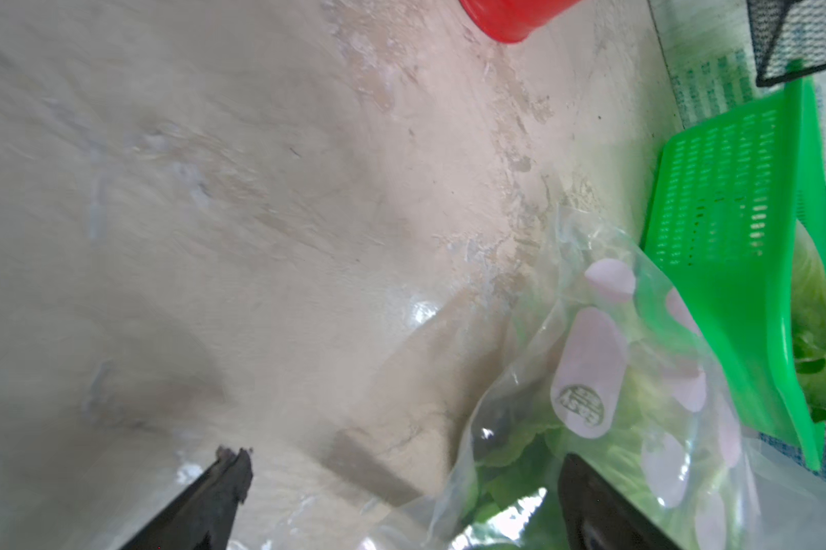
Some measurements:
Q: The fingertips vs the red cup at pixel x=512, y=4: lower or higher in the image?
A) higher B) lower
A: B) lower
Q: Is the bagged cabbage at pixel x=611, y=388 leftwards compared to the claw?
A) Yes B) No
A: B) No
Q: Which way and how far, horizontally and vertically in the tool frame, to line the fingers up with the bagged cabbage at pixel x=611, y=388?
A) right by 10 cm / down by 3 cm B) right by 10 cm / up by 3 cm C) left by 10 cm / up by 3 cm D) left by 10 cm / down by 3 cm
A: A) right by 10 cm / down by 3 cm
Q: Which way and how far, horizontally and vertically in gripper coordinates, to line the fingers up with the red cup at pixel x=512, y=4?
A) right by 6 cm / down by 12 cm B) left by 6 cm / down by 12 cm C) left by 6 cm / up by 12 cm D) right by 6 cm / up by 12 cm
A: D) right by 6 cm / up by 12 cm
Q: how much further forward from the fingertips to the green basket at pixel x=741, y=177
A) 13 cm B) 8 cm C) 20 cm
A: C) 20 cm
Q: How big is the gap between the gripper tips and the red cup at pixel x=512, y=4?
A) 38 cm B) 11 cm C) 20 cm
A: C) 20 cm
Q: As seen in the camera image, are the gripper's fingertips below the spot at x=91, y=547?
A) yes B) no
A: B) no
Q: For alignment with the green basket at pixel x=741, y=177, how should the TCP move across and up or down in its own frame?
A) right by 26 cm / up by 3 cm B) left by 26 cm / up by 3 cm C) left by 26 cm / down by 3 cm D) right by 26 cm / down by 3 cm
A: A) right by 26 cm / up by 3 cm
